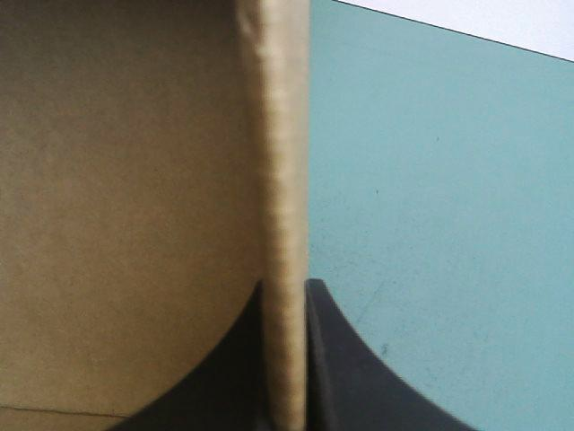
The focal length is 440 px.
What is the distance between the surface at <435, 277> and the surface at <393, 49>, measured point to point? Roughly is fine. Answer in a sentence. I'd say 25 centimeters.
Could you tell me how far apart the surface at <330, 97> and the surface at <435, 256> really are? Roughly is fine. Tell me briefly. Just about 19 centimeters.
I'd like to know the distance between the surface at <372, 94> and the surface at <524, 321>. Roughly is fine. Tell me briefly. About 26 centimeters, straight-line.
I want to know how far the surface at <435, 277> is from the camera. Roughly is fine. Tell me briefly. Around 41 centimeters.
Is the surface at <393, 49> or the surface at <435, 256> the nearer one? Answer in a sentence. It's the surface at <435, 256>.
